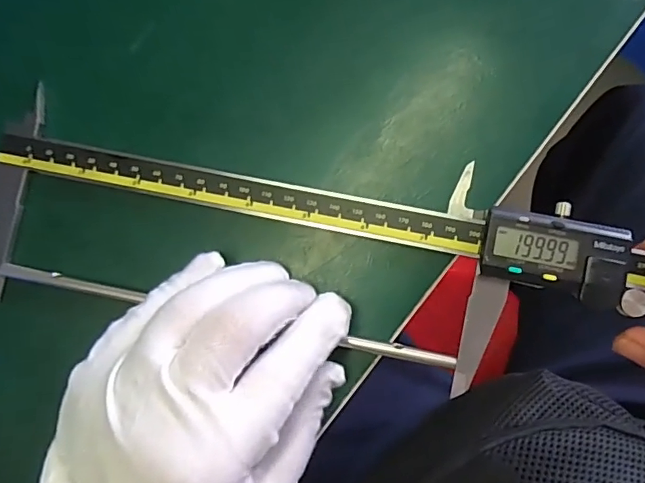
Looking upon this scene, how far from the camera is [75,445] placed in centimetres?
18.7

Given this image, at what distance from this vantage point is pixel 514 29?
551 mm

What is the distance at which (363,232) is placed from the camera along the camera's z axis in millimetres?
218

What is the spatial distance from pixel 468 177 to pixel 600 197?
0.284 m

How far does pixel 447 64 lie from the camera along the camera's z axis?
57.2 centimetres

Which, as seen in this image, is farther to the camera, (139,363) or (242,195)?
(242,195)

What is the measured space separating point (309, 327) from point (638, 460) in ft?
0.748

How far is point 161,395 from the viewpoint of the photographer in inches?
6.82

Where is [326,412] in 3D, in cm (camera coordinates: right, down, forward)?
(0.3, 7.1, 21.4)

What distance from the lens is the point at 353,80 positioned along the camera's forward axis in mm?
566

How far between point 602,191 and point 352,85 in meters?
0.289

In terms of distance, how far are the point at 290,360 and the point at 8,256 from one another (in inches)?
5.62

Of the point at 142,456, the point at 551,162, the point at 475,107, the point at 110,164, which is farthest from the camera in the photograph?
the point at 475,107

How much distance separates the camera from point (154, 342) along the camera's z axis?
182mm

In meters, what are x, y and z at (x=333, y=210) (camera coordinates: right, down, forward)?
(0.006, -0.014, 0.220)

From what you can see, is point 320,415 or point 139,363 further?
point 320,415

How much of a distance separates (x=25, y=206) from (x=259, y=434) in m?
0.155

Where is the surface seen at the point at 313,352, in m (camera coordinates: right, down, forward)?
(-0.002, 0.042, 0.192)

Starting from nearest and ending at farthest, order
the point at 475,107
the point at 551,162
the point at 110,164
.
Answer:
the point at 110,164 → the point at 551,162 → the point at 475,107

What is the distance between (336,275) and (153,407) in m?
0.109

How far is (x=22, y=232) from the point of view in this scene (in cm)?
24.8

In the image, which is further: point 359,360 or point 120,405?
point 359,360

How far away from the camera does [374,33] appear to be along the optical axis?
0.556m
